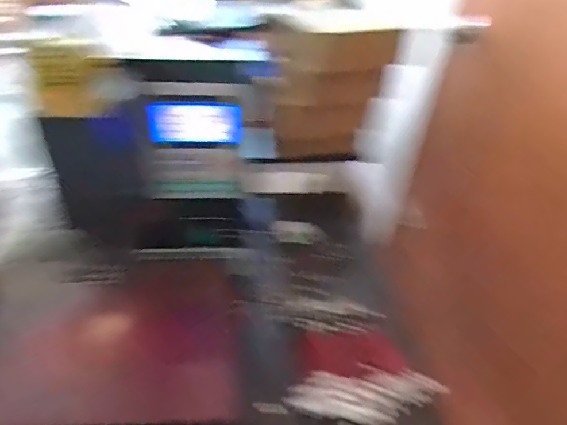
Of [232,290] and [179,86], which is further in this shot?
[232,290]

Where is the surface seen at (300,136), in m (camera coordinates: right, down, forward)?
(0.034, -0.157, 0.875)

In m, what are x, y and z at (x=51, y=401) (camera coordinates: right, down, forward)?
(-0.256, 0.209, 0.468)

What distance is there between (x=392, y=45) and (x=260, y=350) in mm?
603

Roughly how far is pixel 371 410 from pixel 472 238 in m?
0.647

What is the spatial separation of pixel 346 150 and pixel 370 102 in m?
0.125

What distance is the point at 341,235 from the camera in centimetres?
97.9

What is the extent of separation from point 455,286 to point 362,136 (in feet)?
1.371

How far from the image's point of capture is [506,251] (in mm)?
956

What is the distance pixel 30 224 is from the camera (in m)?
0.561

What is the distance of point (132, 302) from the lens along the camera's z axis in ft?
1.618

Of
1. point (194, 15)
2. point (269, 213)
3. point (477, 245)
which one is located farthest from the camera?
point (477, 245)

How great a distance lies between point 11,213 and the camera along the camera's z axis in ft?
1.853

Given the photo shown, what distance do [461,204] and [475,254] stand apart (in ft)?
0.451

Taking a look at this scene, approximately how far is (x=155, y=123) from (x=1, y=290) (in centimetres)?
30.2

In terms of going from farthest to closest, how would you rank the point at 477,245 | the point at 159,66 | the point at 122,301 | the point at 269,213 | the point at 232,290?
the point at 477,245 > the point at 269,213 > the point at 232,290 > the point at 122,301 > the point at 159,66

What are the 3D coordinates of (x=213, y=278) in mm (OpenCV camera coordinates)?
(-94, 88, 569)

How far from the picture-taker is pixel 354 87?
0.842 m

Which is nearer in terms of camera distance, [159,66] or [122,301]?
[159,66]

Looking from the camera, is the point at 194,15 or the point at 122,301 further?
the point at 194,15

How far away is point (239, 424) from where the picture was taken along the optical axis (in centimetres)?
51.1

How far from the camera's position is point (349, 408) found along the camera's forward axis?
0.510 metres

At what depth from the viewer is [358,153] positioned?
995 millimetres
